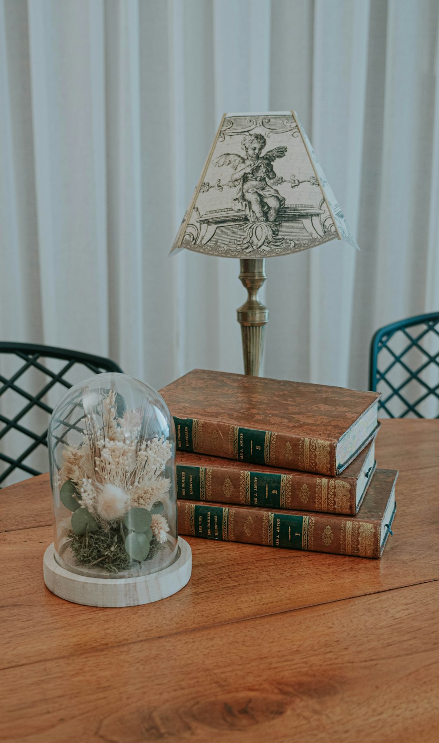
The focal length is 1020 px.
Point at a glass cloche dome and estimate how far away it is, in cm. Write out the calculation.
Location: (113, 478)
Edge pixels: (109, 374), (118, 576)
Apparent span = √((118 - 109)² + (576 - 374)²) = 202 px
True span ≈ 21.8 cm
Distance = focal length × true span / apparent span = 1020 × 21.8 / 202 = 110.1 cm
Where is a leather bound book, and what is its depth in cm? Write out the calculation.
Location: (270, 420)
Edge pixels: (168, 406), (373, 433)
Apparent span = √((373 - 168)² + (433 - 406)²) = 207 px
True span ≈ 25.1 cm
Distance = focal length × true span / apparent span = 1020 × 25.1 / 207 = 123.7 cm
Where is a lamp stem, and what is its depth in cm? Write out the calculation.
Location: (253, 314)
Edge pixels: (253, 259), (253, 375)
Apparent span = 375 - 259 = 116 px
True span ≈ 17.8 cm
Distance = focal length × true span / apparent span = 1020 × 17.8 / 116 = 156.5 cm
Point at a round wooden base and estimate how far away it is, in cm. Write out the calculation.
Location: (119, 586)
Edge pixels: (48, 587), (188, 578)
Apparent span = √((188 - 48)² + (587 - 578)²) = 140 px
True span ≈ 14.9 cm
Distance = focal length × true span / apparent span = 1020 × 14.9 / 140 = 108.6 cm
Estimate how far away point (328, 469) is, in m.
1.169
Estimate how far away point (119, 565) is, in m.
1.069
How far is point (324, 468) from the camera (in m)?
1.171
